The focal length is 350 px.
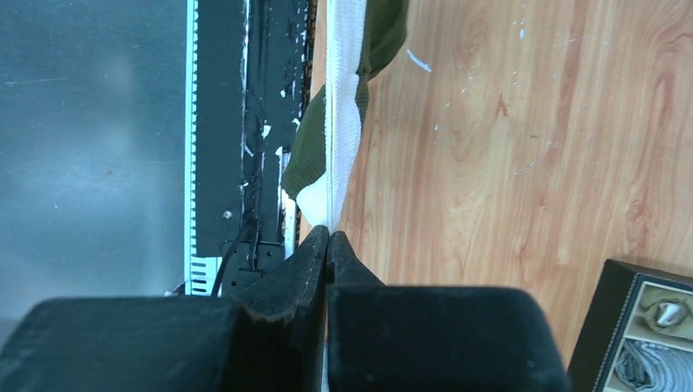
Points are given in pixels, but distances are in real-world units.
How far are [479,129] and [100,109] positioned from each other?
16.49 inches

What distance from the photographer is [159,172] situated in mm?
397

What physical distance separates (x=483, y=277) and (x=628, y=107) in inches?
9.09

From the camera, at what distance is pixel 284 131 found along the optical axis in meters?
0.385

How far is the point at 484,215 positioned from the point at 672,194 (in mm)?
196

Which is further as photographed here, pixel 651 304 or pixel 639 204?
pixel 639 204

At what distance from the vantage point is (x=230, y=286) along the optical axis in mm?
410

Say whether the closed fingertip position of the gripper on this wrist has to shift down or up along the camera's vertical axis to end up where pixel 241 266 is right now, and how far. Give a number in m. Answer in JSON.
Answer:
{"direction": "down", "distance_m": 0.066}

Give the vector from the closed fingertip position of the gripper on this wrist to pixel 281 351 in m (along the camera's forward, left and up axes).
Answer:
(-0.097, 0.003, -0.006)

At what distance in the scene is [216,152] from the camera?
15.31 inches

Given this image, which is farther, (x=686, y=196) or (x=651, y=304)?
(x=686, y=196)

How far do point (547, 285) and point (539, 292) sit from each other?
1.2 cm

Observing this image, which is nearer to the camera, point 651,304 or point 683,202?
point 651,304

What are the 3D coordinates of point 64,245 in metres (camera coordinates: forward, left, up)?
(0.419, 0.337, -0.062)

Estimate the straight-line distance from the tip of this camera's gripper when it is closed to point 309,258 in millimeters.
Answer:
42

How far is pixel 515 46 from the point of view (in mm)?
356

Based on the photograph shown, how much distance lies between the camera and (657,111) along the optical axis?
0.356 meters

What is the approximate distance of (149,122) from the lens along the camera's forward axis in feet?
1.277

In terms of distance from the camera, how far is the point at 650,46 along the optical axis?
1.142ft

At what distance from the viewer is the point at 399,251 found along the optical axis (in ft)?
1.297

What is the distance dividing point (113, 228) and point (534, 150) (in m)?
0.485

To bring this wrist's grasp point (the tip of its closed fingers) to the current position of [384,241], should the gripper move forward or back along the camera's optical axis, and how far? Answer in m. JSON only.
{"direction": "forward", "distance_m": 0.246}

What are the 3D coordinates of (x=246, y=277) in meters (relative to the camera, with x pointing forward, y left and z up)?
(0.406, 0.112, -0.097)

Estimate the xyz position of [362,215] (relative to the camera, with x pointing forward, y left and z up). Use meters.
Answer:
(0.392, -0.022, -0.024)

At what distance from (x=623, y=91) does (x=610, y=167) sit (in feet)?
0.256
